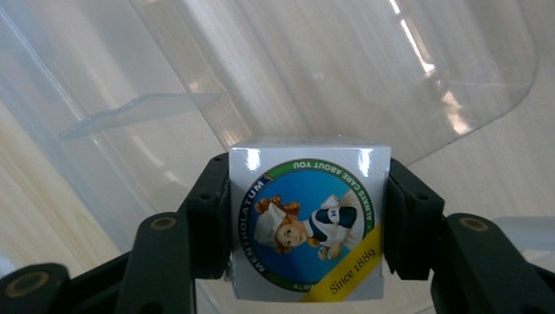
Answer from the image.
Set the gripper width for the round printed sticker: how wide is it? Reply in plain English. -> Width-wise, the round printed sticker comes in at 39 millimetres.
Estimate the true distance between the round printed sticker near (306, 211) and the white Mentholatum box near (309, 181). Reply in plain English. -> The segment joining the round printed sticker near (306, 211) and the white Mentholatum box near (309, 181) has a length of 9 millimetres.
